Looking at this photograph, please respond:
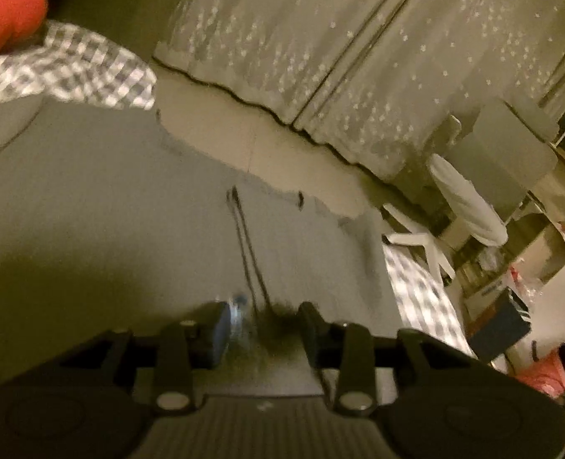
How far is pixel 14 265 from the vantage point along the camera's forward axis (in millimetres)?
102

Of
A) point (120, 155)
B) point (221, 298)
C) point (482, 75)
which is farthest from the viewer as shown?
point (482, 75)

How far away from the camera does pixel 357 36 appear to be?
1370 mm

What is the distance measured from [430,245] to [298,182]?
0.693 meters

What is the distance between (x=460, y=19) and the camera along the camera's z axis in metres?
1.254

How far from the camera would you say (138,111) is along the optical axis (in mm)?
236

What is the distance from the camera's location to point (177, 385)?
0.209ft

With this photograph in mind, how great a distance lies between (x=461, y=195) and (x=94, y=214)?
1.261 m

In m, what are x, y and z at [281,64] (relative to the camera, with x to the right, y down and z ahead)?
(0.002, -0.872, 1.499)

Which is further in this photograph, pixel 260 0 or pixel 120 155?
pixel 260 0

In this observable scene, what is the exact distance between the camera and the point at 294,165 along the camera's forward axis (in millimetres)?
1431

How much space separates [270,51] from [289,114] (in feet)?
1.229

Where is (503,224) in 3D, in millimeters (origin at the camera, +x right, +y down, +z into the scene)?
(973, -28, 1129)

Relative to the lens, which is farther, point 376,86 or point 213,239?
point 376,86

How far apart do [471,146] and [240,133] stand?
1.132 m

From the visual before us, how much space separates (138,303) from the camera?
136 mm

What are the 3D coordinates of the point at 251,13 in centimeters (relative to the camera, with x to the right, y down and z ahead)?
(-14.1, -109.8, 130.8)

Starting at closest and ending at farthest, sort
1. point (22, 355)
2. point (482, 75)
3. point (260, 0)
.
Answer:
point (22, 355) < point (260, 0) < point (482, 75)

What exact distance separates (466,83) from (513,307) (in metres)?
1.279

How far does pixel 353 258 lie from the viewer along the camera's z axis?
0.280 metres

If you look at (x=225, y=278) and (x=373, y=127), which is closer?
(x=225, y=278)

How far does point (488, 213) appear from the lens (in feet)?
3.629

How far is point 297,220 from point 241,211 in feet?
0.189
